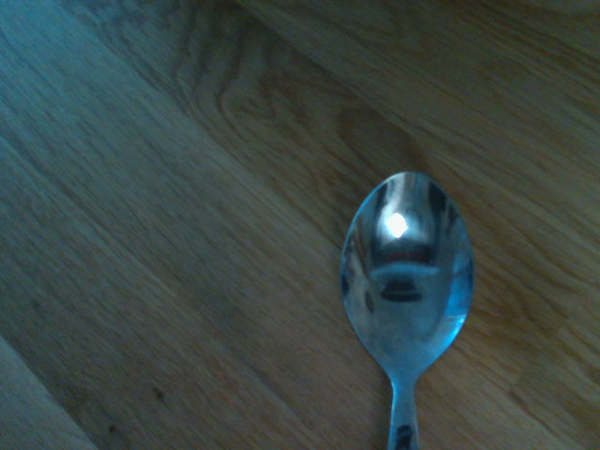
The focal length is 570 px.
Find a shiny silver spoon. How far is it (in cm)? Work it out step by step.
Location: (407, 272)
Endpoints: (346, 310), (469, 310)
Span in the image = 469 - 346 = 123 px
Physical span ≈ 3.8 cm
Distance = focal length × physical span / span in the image = 570 × 3.8 / 123 = 17.6 cm
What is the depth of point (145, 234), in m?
0.207
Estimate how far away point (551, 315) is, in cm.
19.0
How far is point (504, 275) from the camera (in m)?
0.195
